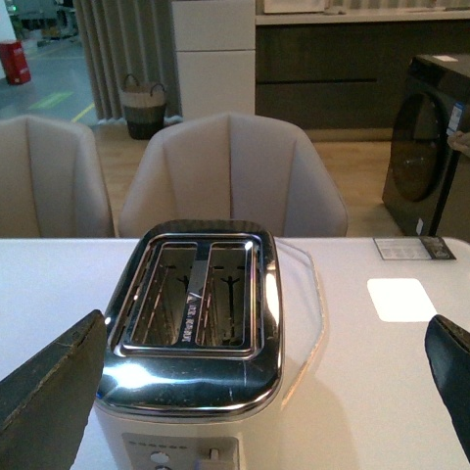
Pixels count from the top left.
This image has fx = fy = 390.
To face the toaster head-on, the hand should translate 1.5 in to the left and 6.0 in down.
